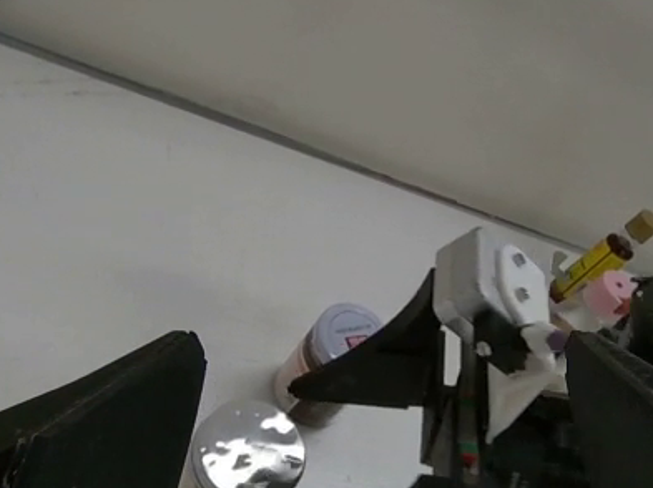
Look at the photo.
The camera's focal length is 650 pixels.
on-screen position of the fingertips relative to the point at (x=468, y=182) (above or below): below
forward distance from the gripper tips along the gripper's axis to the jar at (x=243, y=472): 4.3 centimetres
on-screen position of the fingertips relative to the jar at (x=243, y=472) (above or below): above
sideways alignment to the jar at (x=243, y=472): left 7.5 centimetres
